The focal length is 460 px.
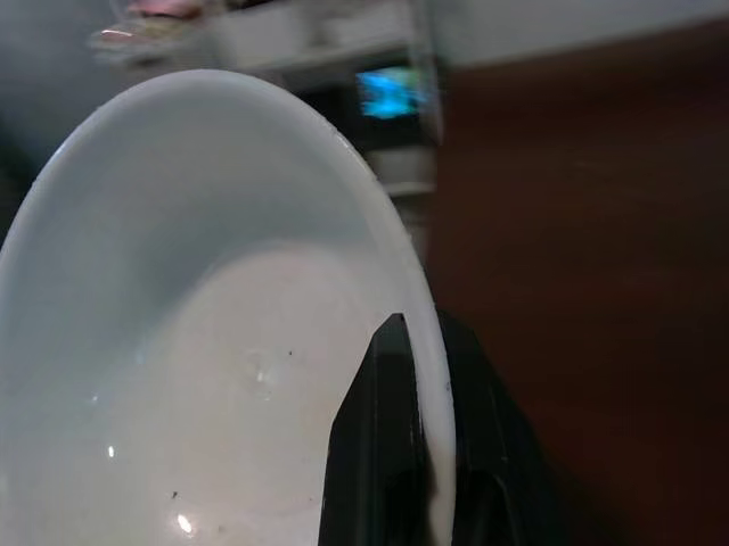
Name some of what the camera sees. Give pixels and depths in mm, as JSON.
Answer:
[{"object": "bowl", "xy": [172, 342], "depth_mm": 150}]

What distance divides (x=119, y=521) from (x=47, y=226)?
0.297 feet

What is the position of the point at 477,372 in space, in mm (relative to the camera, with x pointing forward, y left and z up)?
(74, -18, -16)

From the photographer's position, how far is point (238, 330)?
0.451 feet

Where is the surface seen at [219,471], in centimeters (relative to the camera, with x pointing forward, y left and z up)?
(13.5, 4.2, -5.8)

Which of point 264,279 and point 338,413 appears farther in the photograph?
point 264,279

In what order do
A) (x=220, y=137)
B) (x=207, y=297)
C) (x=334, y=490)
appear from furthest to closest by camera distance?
(x=207, y=297) > (x=220, y=137) > (x=334, y=490)

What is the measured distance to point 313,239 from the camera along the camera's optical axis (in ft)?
0.404

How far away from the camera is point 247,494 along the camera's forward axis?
0.427 ft

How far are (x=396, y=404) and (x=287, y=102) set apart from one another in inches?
2.25

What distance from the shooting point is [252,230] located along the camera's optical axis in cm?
13.4

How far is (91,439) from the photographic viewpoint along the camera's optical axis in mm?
148

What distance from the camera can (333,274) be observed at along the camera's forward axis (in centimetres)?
12.2

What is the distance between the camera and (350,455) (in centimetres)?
6.5

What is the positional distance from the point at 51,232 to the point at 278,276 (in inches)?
2.80

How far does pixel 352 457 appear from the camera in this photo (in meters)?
0.065

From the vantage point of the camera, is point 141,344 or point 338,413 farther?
point 141,344

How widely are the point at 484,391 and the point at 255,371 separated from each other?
0.260 feet
